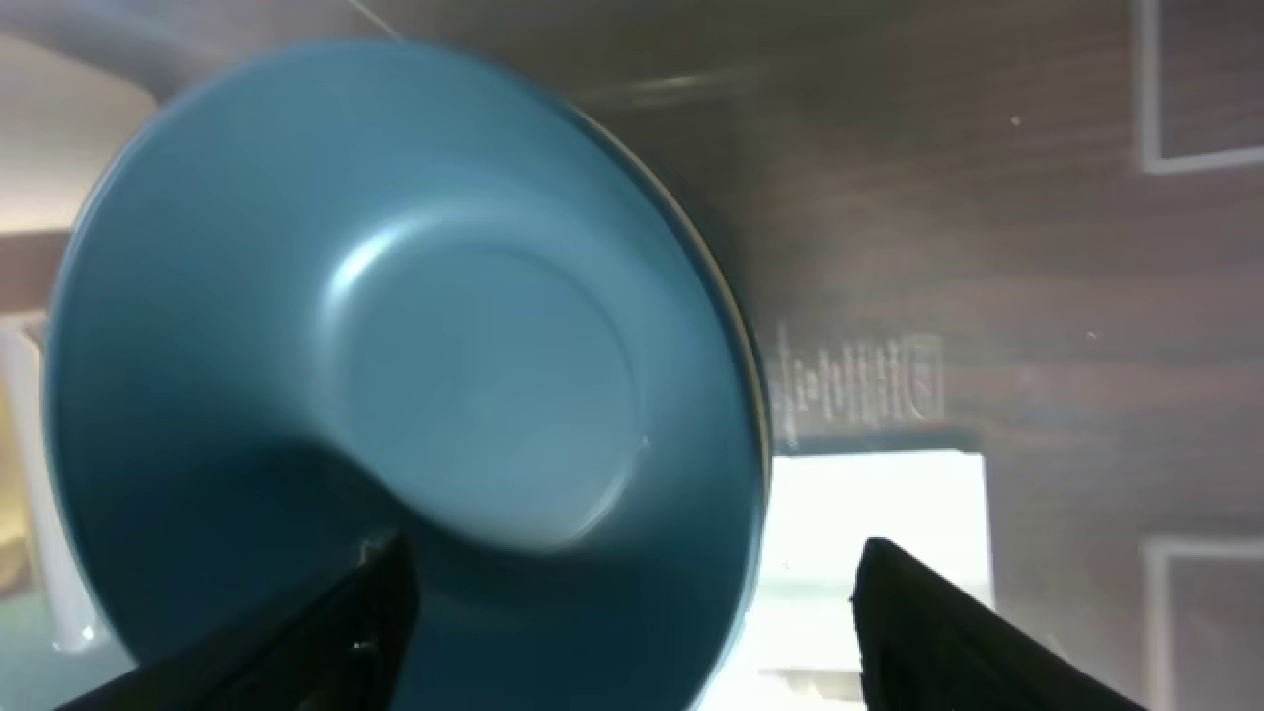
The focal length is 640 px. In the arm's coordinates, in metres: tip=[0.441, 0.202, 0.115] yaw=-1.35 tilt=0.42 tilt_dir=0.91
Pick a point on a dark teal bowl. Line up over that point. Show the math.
Dark teal bowl: at (401, 332)
Going straight down, the gripper lands at: (726, 423)
Error right in the image ≈ -0.096 m
Error up in the image ≈ 0.029 m
Image right, in the arm's axes = (cos(yaw), sin(yaw)) = (cos(-1.35), sin(-1.35)) = (0.219, -0.976)
Image up, in the arm's axes = (-sin(yaw), cos(yaw)) = (0.976, 0.219)
Move = error right · image right + error up · image up = -0.096 · (0.219, -0.976) + 0.029 · (0.976, 0.219) = (0.007, 0.100) m
New position = tip + move = (0.441, 0.202) + (0.007, 0.100) = (0.448, 0.302) m
Length of the move = √(0.007² + 0.100²) = 0.100 m
Already lined up (within 0.02 m)? 0.100 ≥ 0.02, so no
